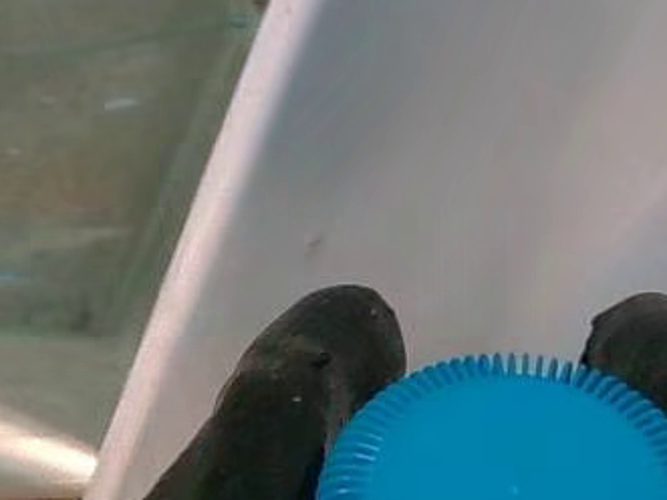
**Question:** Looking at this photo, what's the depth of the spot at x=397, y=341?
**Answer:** 9.5 cm.

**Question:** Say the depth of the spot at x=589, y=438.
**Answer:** 6.4 cm.

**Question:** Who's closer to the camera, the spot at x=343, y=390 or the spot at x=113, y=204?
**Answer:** The spot at x=343, y=390.

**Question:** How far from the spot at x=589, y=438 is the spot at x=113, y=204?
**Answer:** 33.8 cm.

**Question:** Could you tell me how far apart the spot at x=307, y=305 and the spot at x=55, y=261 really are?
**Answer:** 33.5 cm.

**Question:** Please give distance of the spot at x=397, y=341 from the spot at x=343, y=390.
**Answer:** 1.9 cm.

